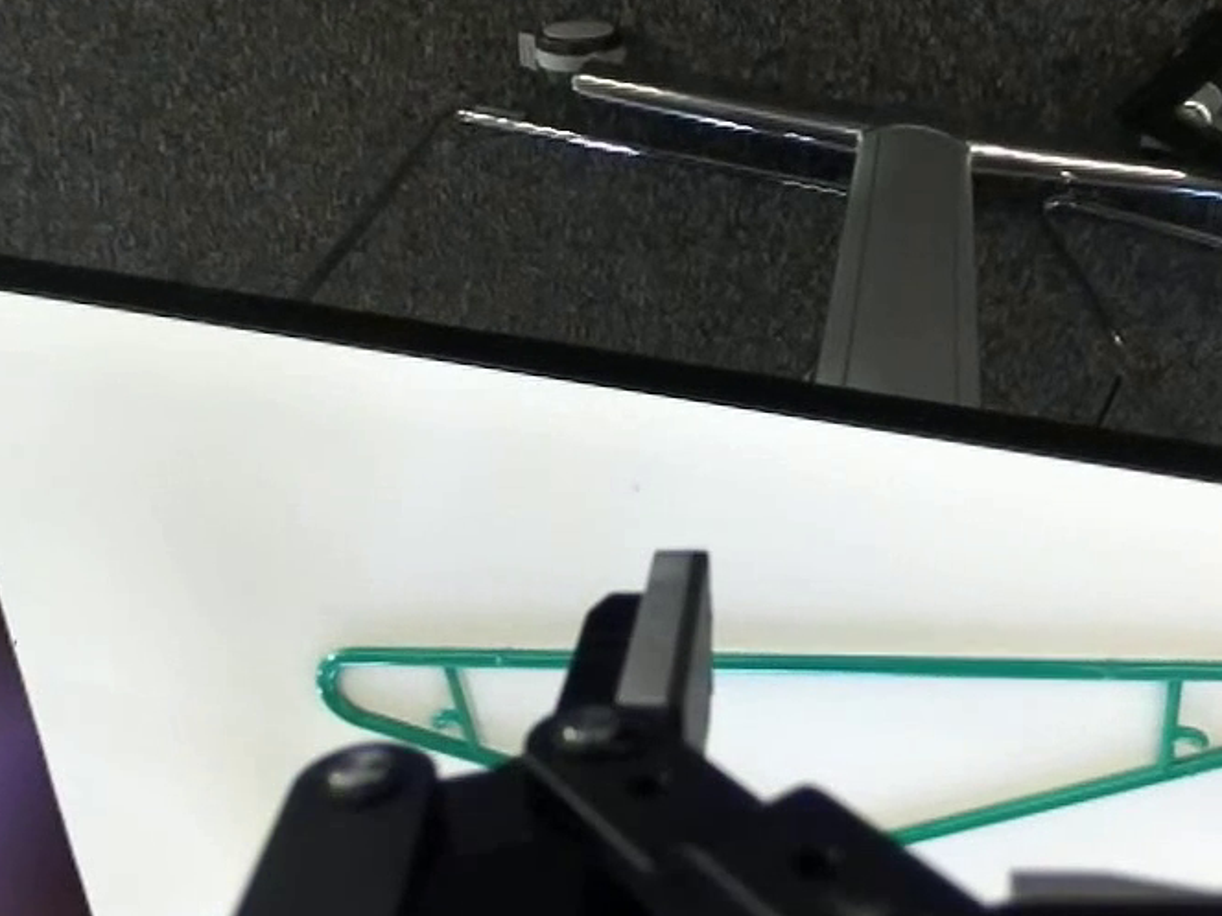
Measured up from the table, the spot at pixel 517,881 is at 12.2 inches.
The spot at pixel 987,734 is 0.0 inches above the table.
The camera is 15.0 inches above the table.
